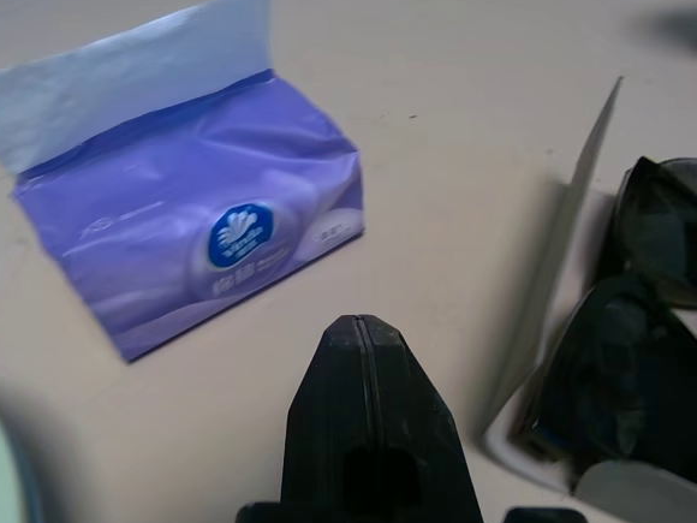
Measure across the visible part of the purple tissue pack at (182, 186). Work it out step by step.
Actual span ≈ 9.9 cm
Edge pixels: (101, 39), (244, 297)
Span in the image = √((244 − 101)² + (297 − 39)²) = 295 px
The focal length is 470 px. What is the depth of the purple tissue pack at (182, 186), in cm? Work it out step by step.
Distance from the camera = focal length × actual span / span in the image = 470 × 9.9 / 295 = 15.8 cm
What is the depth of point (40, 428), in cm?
16.7
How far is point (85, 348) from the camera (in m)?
0.19
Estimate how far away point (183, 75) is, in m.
0.17
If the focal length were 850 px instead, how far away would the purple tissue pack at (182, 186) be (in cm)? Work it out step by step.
Distance from the camera = focal length × actual span / span in the image = 850 × 9.9 / 295 = 28.5 cm
